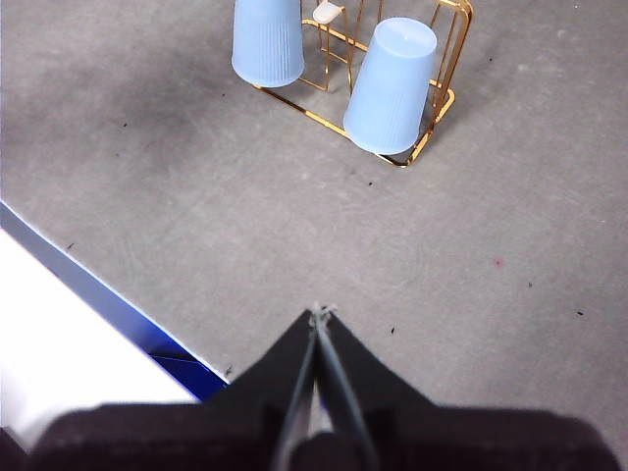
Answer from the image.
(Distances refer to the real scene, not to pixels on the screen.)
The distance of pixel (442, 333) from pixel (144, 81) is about 45.6 cm.
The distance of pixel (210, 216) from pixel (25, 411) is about 24.9 cm.
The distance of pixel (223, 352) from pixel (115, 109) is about 32.4 cm.
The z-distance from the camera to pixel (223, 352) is 42.5 cm.
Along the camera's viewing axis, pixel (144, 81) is 55.0 cm out.
